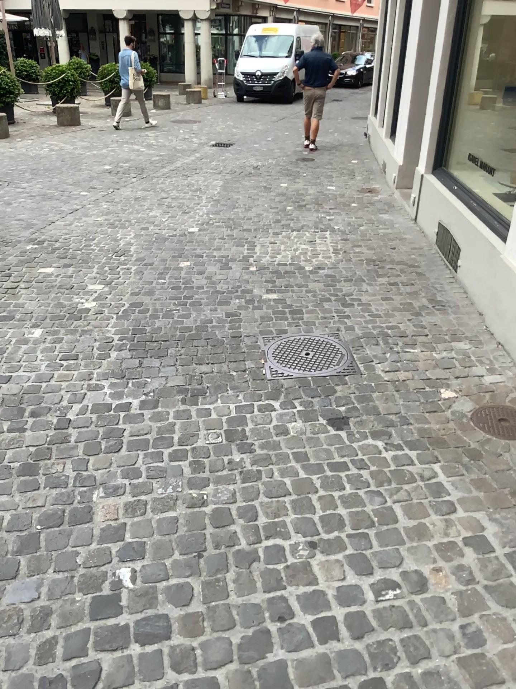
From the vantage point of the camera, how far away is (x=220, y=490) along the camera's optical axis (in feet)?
7.38

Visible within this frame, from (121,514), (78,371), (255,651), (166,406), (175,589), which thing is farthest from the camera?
(78,371)

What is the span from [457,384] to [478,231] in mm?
1434

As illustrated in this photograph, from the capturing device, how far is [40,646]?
5.44ft

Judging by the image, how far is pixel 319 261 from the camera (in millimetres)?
4660

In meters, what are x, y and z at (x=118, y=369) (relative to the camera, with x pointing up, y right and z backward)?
(-0.17, -0.76, -3.13)

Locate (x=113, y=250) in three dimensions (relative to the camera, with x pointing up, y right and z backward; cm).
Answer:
(74, -124, -491)

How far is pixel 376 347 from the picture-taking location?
3350mm

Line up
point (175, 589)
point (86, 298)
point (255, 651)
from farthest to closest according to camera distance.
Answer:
point (86, 298) → point (175, 589) → point (255, 651)

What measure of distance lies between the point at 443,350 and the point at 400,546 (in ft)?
5.21

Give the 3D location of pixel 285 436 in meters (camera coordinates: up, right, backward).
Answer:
(-0.45, 0.13, -2.57)

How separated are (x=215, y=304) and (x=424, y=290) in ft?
4.95

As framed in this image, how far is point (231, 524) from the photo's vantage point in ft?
6.82

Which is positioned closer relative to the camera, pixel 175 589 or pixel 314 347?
pixel 175 589

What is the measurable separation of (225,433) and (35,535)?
0.90 m

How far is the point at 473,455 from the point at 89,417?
175cm

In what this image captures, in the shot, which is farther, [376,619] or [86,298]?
[86,298]

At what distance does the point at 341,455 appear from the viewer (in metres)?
2.45

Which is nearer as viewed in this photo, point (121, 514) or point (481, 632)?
point (481, 632)

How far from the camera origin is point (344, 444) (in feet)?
8.28

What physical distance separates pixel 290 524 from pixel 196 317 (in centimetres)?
191

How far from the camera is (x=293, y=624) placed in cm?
171

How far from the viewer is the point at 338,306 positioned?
387 cm
